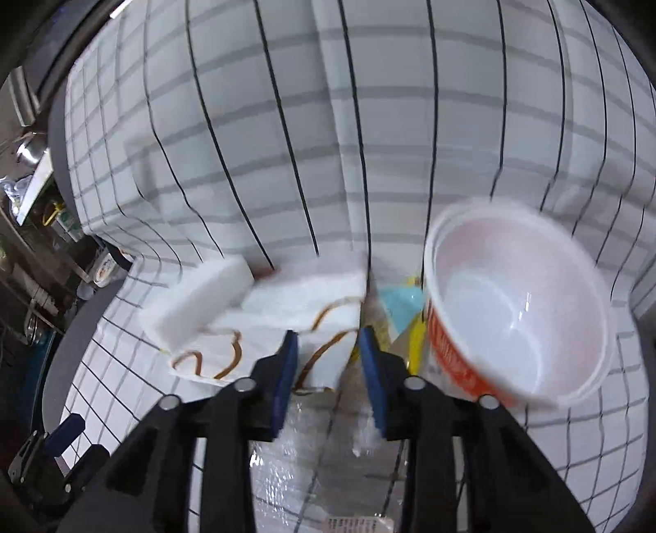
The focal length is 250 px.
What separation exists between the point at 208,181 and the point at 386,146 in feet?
0.422

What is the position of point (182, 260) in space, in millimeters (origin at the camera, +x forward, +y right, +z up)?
(278, -180, 21)

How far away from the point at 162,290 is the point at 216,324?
0.512 ft

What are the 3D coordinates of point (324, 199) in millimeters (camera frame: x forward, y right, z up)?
(181, -2, 57)

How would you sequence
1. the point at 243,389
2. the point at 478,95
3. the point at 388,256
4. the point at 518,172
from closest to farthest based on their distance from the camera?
the point at 243,389
the point at 478,95
the point at 518,172
the point at 388,256

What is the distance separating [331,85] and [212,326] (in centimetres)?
18.6

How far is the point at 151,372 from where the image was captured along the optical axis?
193 mm

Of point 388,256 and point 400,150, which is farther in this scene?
point 388,256

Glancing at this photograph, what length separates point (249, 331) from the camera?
17.0 cm

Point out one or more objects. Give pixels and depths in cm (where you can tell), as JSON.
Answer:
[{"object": "white paper wrapper", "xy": [286, 324]}, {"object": "white foam block", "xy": [197, 300], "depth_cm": 17.7}, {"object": "orange-and-white bowl", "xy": [512, 311], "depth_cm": 17.3}]

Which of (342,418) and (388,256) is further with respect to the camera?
(388,256)

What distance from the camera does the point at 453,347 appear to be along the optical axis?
0.330ft

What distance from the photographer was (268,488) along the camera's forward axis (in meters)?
0.118

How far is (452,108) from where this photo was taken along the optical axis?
0.112 metres

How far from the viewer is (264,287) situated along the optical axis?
0.735ft

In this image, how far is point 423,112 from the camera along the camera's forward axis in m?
0.119

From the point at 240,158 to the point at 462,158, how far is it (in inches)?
5.81

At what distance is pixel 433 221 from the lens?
0.179 m
